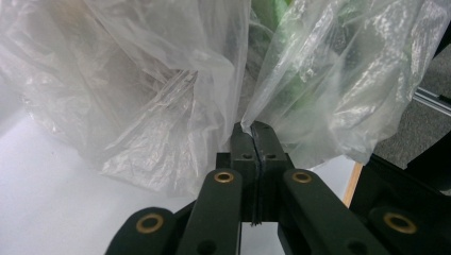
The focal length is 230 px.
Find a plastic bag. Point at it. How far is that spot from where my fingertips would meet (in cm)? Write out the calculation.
Where the fingertips would meet: pixel (245, 142), depth ≈ 11.4 cm
Plastic bag: pixel (122, 68), depth ≈ 11.7 cm
Forward = object depth − fingertip depth = 11.7 − 11.4 = 0.3 cm
Right of the fingertips ≈ -6.2 cm
Down from the fingertips ≈ -3.7 cm
Straight-line distance = √(forward² + right² + down²) = √(0.3² + (-6.2)² + (-3.7)²) = 7.2 cm
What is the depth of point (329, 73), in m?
0.101
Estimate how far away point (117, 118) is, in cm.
10.7
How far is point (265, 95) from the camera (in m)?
0.098
